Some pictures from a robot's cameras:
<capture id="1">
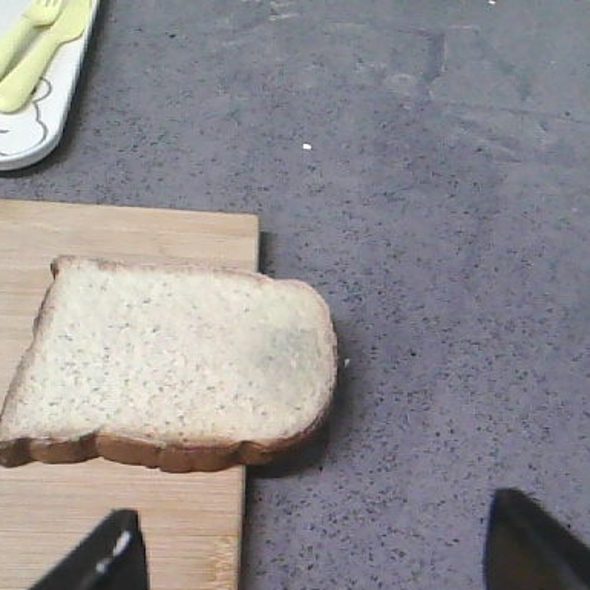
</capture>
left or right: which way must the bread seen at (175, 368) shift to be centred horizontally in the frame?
Right.

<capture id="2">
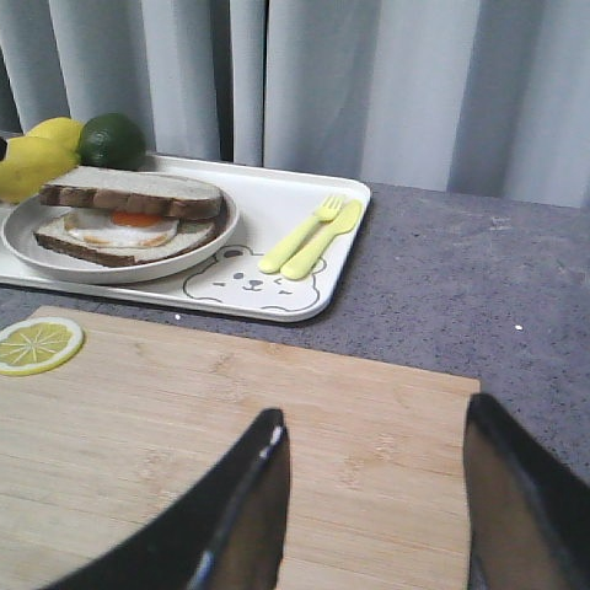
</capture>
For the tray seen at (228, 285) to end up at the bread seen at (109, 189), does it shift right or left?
Left.

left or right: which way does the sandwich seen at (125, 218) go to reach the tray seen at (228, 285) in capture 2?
Right.

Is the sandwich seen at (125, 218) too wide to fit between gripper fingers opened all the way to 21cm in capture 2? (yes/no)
No.

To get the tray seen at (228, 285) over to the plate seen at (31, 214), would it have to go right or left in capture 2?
Left.

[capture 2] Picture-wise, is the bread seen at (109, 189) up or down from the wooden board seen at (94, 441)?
Up.

